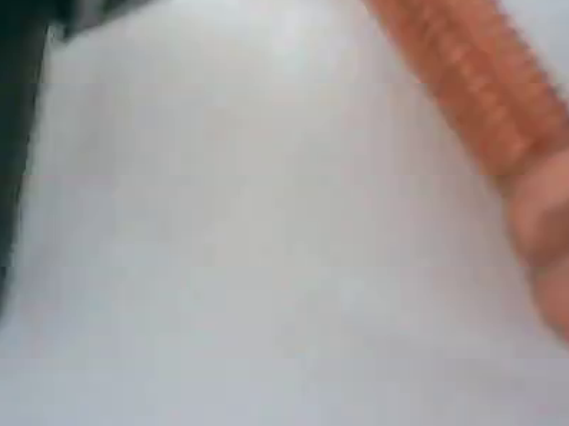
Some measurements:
how far is the surface at (63, 81) from the surface at (436, 132) in real life
Answer in cm. Round it.

7cm

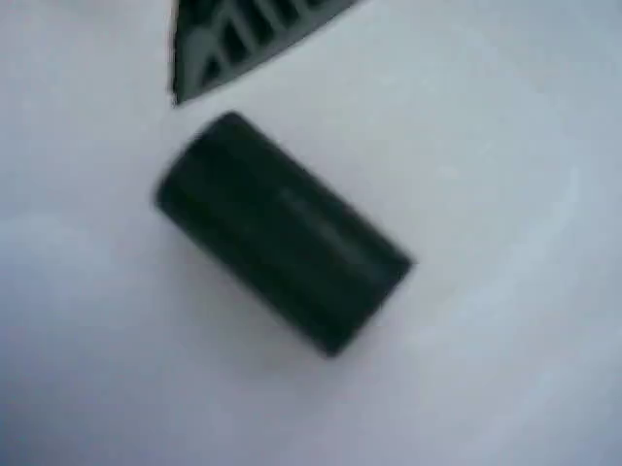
how far is the surface at (165, 129) from the surface at (582, 254) in real life
Answer in cm. Round it.

17cm

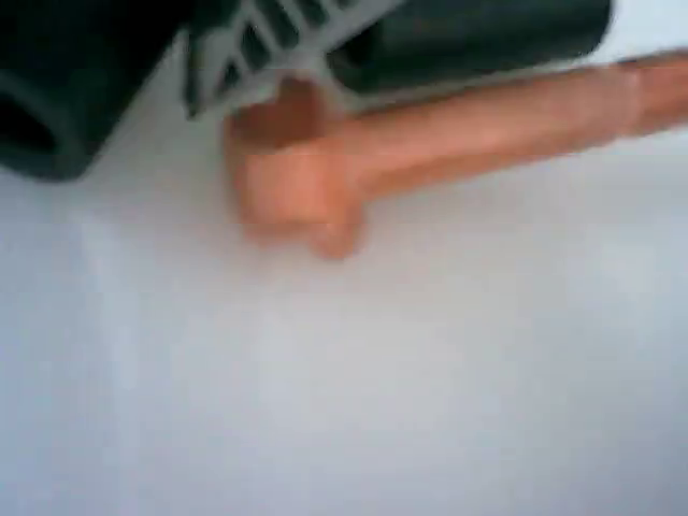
how far is the surface at (171, 67) from the surface at (677, 337) in real life
Answer in cm. Round it.

16cm

